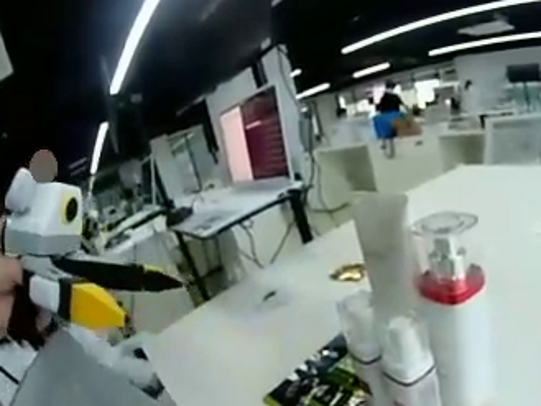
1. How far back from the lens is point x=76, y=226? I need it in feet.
1.0
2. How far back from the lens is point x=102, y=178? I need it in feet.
16.8
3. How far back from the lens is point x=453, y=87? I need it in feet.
16.1
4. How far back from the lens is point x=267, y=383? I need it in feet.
1.2
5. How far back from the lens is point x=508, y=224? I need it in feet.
1.7
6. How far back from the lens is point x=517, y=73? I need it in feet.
13.9
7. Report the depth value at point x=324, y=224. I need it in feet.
12.3
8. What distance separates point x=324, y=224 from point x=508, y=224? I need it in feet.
10.5
